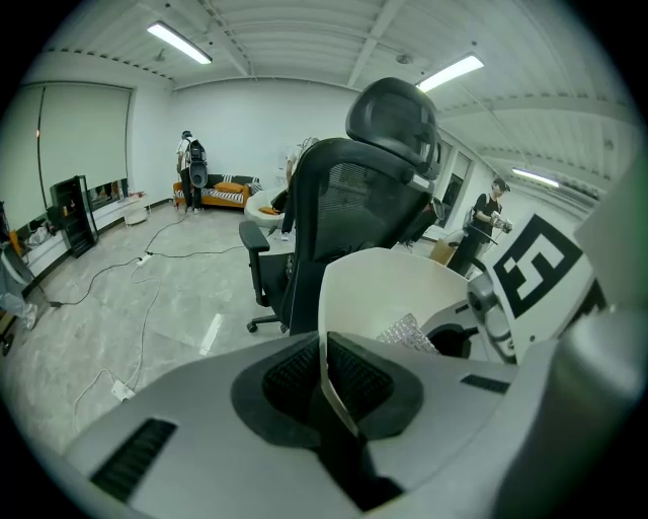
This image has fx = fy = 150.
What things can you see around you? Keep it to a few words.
Office chair, white chair, sofa, two standing people, cables, ceiling lights, black-and-white marker.
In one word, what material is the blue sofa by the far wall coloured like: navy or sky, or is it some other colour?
Orange
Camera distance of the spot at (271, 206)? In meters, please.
2.48 meters.
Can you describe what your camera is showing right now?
A fisheye view of a bright white room with a black office chair and a white chair close by, people standing further back near an orange sofa and on the right, and cables running across the grey floor.
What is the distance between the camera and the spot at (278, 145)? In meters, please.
2.59 meters.
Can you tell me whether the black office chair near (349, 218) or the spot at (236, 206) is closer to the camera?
The black office chair near (349, 218).
